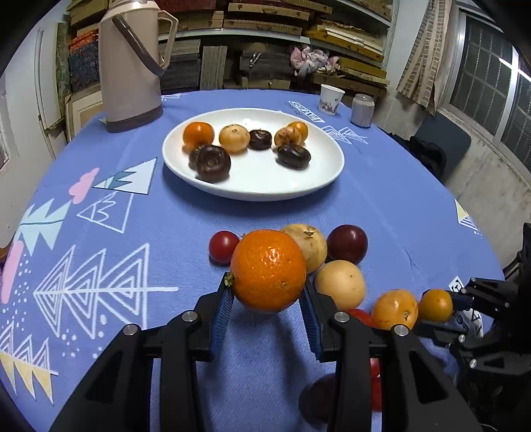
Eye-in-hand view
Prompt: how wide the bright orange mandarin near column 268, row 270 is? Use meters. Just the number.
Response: 0.039

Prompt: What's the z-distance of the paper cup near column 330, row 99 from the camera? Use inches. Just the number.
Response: 19.0

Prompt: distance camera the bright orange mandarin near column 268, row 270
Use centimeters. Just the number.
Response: 9.3

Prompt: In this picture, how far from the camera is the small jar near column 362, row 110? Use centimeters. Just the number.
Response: 45.5

